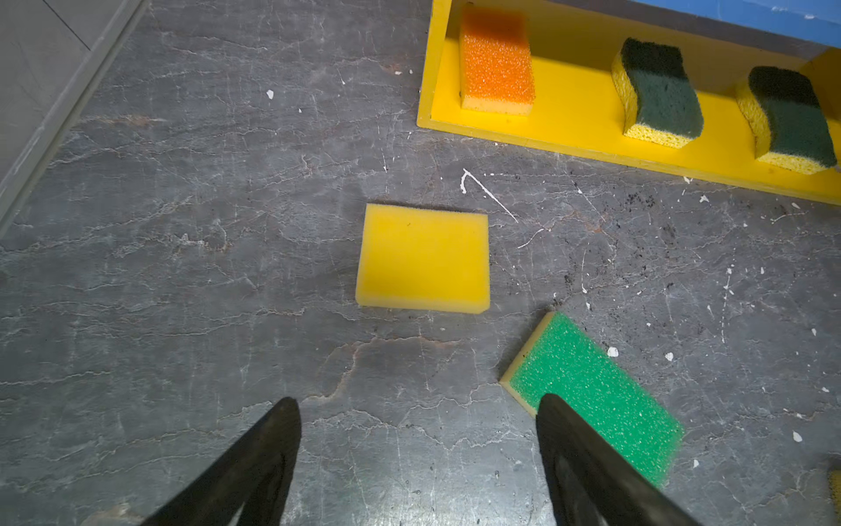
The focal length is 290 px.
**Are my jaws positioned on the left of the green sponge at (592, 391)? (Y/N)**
Y

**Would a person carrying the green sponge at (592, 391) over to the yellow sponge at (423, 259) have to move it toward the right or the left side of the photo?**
left

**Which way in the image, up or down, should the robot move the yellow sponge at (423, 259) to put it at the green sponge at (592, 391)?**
down

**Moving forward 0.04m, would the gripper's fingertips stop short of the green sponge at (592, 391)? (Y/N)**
Y

